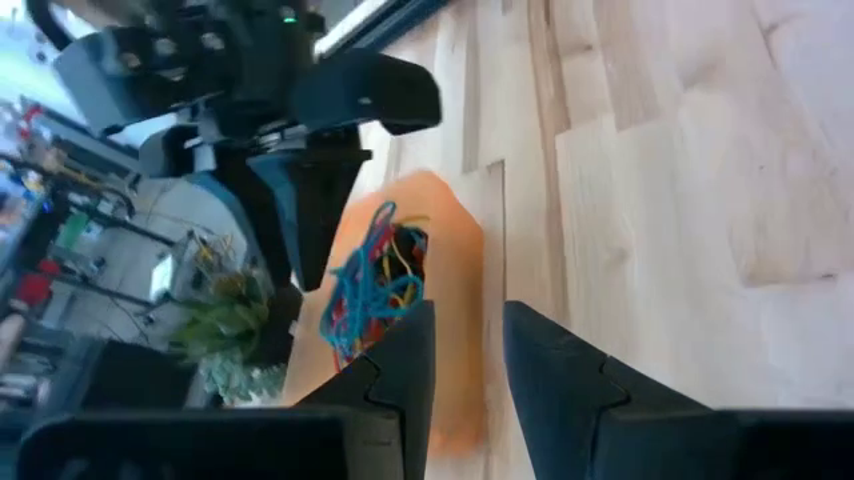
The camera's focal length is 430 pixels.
To grab the orange translucent bin at (x=419, y=192), do I steer left or right? Answer: left
Please estimate how far the orange translucent bin at (x=419, y=192) lies ahead of the gripper tips along its pointing axis. In centimeters, please. Roughly is fine. Answer: 21 centimetres
